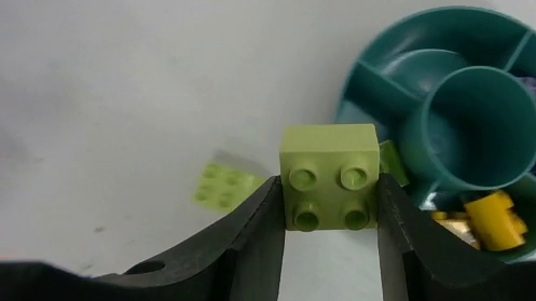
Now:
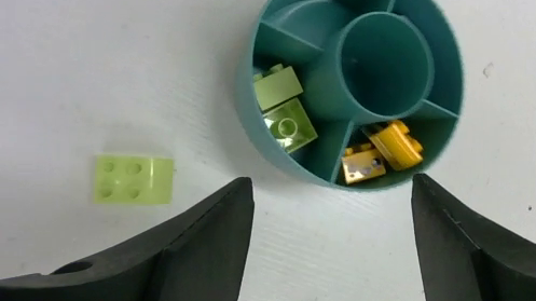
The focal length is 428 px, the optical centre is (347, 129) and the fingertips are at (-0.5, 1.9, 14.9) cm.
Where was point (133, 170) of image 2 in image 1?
[230, 182]
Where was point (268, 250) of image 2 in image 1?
[339, 298]
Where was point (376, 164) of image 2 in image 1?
[471, 238]
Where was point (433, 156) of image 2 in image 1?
out of view
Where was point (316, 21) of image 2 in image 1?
[429, 70]
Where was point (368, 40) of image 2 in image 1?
[473, 97]
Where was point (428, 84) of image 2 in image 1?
[535, 159]
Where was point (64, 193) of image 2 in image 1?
[173, 188]
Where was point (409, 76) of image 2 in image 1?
[518, 144]
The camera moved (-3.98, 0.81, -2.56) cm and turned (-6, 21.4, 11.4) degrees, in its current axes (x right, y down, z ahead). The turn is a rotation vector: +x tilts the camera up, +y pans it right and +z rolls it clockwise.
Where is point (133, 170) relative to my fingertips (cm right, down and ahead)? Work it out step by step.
Match in image 1: (230, 182)
Lens distortion: small
With the camera's turn undone = (230, 182) rotated by (6, -21.4, -11.4) degrees = (44, 187)
Disparity in x = 44 − 133 = -89 px
Pixels from centre = 44 − 347 = -303 px
Depth = (focal length × move right − pixels from centre × move ahead) ÷ disparity = (428 × (-3.98) − (-303) × (-2.56)) ÷ (-89) = (-1703.44 − 775.68) ÷ (-89) = -2479.12 ÷ (-89) = 27.9 cm
Right of the camera = (x − centre x) × depth ÷ focal length = (133 − 347) × 27.9 ÷ 428 = -13.9 cm
Down from the camera = (y − centre y) × depth ÷ focal length = (170 − 129) × 27.9 ÷ 428 = 2.7 cm
From the fingertips = (right, down, depth) − fingertips = (-13.9, 2.7, 27.9) − (-0.5, 1.9, 14.9) = (-13.4, 0.8, 13.0) cm
Between the fingers? no
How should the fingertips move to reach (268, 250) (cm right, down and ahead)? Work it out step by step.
Match in image 1: (339, 298)
Lens distortion: small
With the camera's turn undone = (339, 298) rotated by (6, -21.4, -11.4) degrees = (206, 271)
Disparity in x = 206 − 268 = -62 px
Pixels from centre = 206 − 347 = -141 px
Depth = (focal length × move right − pixels from centre × move ahead) ÷ disparity = (428 × (-3.98) − (-141) × (-2.56)) ÷ (-62) = (-1703.44 − 360.96) ÷ (-62) = -2064.4 ÷ (-62) = 33.3 cm
Right of the camera = (x − centre x) × depth ÷ focal length = (268 − 347) × 33.3 ÷ 428 = -6.1 cm
Down from the camera = (y − centre y) × depth ÷ focal length = (250 − 129) × 33.3 ÷ 428 = 9.4 cm
From the fingertips = (right, down, depth) − fingertips = (-6.1, 9.4, 33.3) − (-0.5, 1.9, 14.9) = (-5.6, 7.5, 18.4) cm
Between the fingers? no
